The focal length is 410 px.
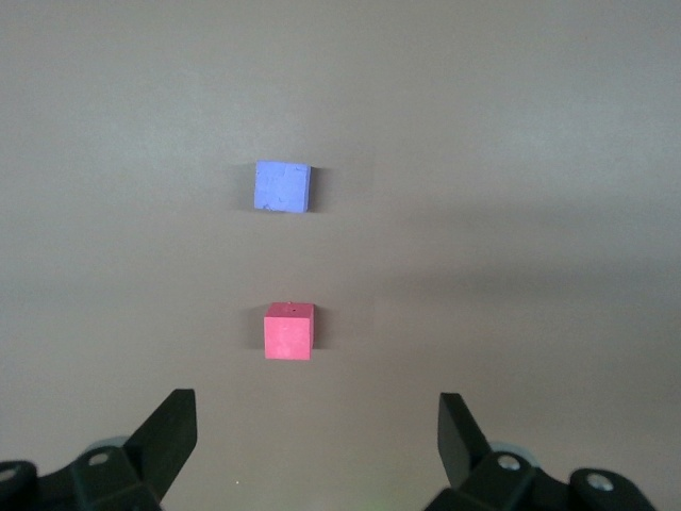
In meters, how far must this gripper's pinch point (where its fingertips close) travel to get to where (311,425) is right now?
0.510

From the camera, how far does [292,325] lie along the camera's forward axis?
1.765 ft

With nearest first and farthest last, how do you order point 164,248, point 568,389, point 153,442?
point 153,442, point 164,248, point 568,389

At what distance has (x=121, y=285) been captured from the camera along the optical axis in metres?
0.591

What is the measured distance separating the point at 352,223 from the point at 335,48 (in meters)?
0.226

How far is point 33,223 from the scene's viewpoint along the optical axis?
1.879ft

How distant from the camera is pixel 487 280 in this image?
0.587 metres

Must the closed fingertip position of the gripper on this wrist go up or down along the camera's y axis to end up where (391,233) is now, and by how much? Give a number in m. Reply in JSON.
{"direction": "up", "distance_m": 0.099}

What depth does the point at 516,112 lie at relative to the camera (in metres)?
0.541

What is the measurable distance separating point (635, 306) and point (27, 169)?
2.881 ft

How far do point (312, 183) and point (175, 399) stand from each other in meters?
0.449

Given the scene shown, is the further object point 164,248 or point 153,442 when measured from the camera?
point 164,248

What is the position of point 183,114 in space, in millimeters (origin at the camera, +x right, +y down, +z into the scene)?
(-212, -193, 543)

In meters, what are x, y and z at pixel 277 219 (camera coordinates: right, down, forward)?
(-0.092, -0.056, 0.571)

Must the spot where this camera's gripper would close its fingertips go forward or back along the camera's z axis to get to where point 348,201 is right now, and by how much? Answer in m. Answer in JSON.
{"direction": "forward", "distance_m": 0.401}

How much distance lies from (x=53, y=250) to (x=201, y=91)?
310mm

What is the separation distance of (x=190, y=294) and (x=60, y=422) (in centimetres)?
30.3

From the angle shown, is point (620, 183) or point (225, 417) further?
point (225, 417)

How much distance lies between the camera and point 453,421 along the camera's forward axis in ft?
0.422

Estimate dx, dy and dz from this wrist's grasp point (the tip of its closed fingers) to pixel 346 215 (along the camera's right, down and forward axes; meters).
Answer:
(0.014, -0.123, 0.405)

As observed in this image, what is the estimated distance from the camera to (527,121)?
543 mm

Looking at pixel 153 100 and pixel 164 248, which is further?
pixel 164 248

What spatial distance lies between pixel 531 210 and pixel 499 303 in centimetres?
13.9

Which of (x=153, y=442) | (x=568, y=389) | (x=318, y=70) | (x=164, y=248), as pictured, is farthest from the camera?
(x=568, y=389)

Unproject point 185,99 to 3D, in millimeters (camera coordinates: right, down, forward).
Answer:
(-208, -211, 539)

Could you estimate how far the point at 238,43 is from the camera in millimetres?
525

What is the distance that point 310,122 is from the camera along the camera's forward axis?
1.788 ft
